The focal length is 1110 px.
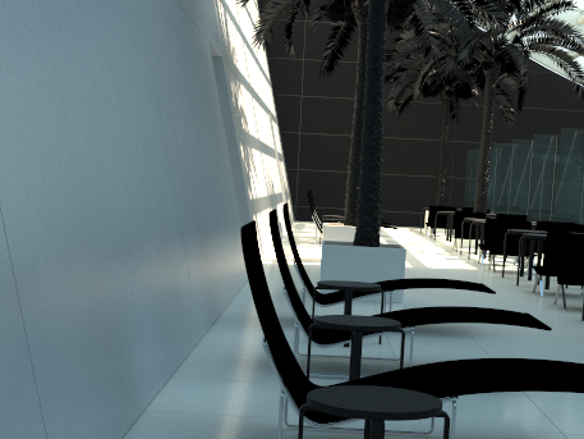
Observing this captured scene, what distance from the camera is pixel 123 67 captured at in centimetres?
794

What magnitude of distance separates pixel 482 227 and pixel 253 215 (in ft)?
21.7

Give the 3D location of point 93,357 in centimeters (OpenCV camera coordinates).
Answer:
(-97, 68, 545)

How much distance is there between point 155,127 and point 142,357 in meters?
2.77

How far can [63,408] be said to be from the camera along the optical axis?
15.5ft

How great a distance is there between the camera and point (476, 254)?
23974 millimetres

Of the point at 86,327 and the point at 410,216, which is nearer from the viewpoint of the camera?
the point at 86,327

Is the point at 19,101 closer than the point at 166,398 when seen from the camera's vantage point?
Yes

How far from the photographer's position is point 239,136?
18385 millimetres

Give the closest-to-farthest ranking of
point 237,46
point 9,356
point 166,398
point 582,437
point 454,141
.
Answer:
point 9,356, point 582,437, point 166,398, point 237,46, point 454,141

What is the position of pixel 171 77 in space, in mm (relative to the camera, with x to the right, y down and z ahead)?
(-1124, -1314, 10641)

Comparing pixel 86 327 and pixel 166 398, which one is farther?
pixel 166 398

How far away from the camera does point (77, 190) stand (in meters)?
5.77

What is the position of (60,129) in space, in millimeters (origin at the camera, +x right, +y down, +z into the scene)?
(-1154, -439, 5656)

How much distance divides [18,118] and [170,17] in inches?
264

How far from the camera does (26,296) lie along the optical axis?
4.49 meters

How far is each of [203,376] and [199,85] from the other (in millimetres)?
6187

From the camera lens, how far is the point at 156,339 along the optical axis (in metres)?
7.28

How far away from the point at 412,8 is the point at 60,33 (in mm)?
13574

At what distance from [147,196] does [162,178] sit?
3.03ft

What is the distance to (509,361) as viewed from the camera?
6023 mm

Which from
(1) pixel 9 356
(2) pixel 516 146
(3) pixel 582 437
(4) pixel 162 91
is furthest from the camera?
(2) pixel 516 146

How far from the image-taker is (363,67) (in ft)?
63.7
